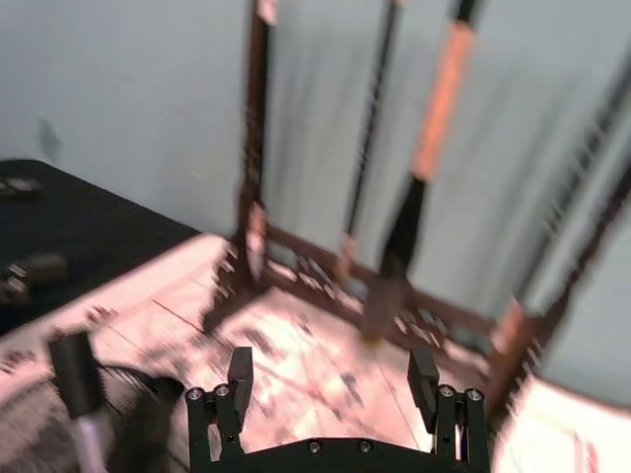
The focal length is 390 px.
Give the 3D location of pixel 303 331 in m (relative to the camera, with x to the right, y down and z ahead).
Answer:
(-0.010, 0.097, 0.394)

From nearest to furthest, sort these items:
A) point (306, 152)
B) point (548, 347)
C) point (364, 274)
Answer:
point (548, 347) < point (364, 274) < point (306, 152)

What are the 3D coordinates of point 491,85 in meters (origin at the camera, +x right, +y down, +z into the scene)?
(0.146, -0.123, 0.314)

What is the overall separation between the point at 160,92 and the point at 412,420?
1.535ft

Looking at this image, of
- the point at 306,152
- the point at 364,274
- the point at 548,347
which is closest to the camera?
the point at 548,347

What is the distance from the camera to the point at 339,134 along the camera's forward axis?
0.390m

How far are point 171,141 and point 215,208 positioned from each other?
0.105 metres

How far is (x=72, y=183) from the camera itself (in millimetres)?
610

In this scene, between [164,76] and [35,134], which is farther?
[35,134]

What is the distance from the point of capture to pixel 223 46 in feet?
1.402

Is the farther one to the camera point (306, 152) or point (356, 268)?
point (306, 152)

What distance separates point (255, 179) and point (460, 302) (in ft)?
0.789

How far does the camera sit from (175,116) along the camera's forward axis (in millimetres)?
494

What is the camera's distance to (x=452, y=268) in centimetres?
38.8

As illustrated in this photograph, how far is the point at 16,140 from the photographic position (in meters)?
0.685

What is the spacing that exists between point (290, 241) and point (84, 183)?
17.80 inches

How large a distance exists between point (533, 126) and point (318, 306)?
0.233 meters

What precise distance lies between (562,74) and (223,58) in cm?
33.1

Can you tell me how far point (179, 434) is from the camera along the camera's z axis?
0.285 meters

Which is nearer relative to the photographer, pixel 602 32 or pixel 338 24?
pixel 602 32

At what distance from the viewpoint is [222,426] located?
0.124m

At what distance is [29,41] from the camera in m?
0.570

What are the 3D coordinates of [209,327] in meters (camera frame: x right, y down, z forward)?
(-0.098, 0.086, 0.365)
